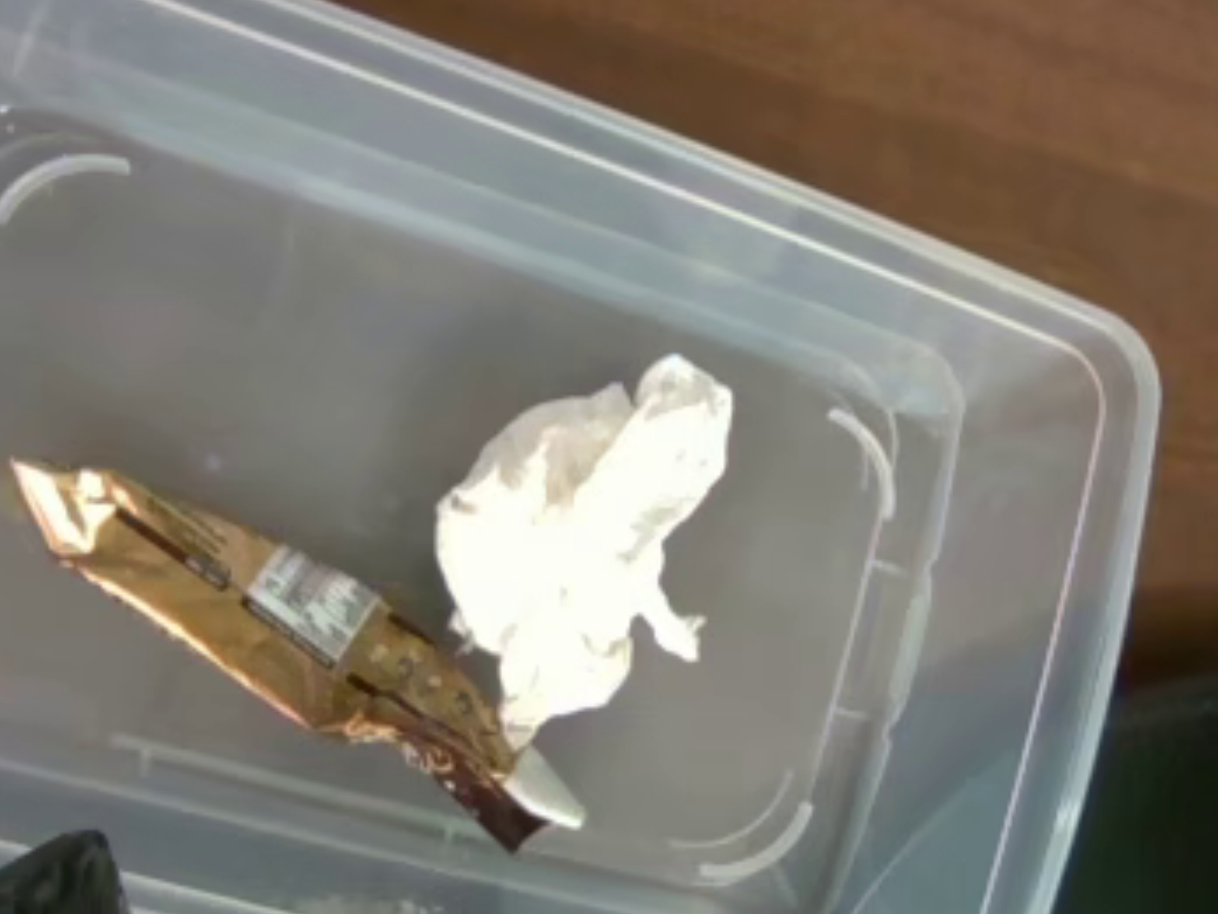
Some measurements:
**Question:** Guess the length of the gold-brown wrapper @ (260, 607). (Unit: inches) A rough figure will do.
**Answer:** 5 inches

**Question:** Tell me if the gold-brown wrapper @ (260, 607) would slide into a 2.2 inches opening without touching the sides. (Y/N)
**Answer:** Y

